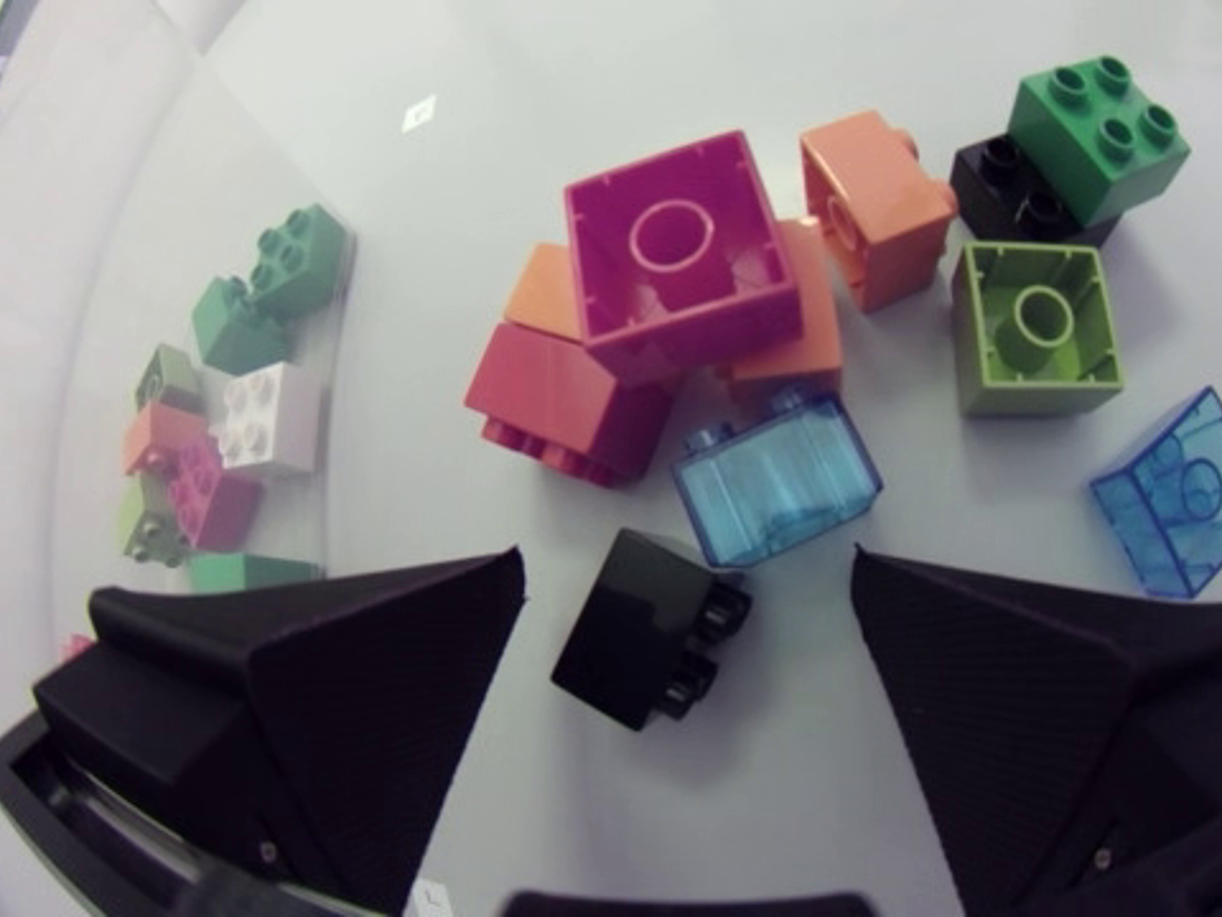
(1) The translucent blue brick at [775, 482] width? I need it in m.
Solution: 0.021 m
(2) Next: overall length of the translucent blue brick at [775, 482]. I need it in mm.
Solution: 32 mm
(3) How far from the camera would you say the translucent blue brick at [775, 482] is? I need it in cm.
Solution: 9.5 cm
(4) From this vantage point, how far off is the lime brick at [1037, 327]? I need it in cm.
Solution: 10.6 cm
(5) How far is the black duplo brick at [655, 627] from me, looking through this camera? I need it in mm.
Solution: 91 mm
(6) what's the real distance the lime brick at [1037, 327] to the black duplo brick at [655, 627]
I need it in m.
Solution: 0.098 m
